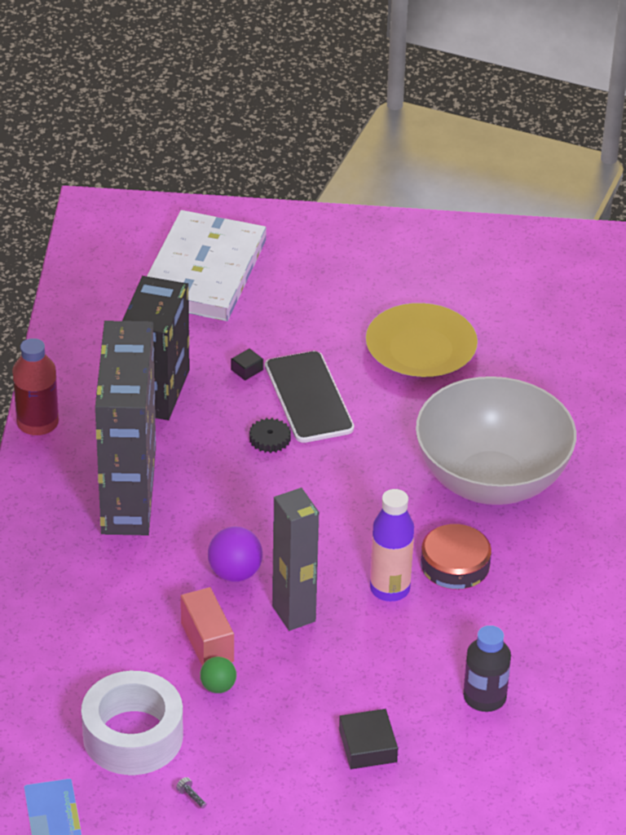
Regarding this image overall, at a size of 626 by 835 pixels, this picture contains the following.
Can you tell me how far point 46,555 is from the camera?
3285 mm

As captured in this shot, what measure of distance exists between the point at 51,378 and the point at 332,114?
2040mm

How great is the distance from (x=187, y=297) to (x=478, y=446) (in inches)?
16.42

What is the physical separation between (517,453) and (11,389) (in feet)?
4.96

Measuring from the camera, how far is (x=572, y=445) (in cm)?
333.3

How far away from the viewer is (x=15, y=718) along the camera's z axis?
3093mm

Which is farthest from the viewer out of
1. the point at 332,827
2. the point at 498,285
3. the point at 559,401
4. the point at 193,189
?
the point at 193,189

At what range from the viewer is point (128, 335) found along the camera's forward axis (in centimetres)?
326.1

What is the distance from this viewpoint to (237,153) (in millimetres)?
5221

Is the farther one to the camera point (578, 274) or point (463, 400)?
point (578, 274)

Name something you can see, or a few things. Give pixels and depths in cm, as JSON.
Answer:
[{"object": "plate", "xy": [421, 339], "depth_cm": 358.6}, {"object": "bottle", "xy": [392, 548], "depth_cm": 317.8}]

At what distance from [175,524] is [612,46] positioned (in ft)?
4.59

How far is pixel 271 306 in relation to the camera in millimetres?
3637

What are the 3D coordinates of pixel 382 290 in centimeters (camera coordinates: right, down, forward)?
(9.5, -17.3, 366.5)

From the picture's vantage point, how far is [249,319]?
11.863ft

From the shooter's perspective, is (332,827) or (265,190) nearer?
(332,827)

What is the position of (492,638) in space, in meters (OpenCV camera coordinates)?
(0.204, 0.251, 3.060)

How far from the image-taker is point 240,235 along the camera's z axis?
3709 millimetres
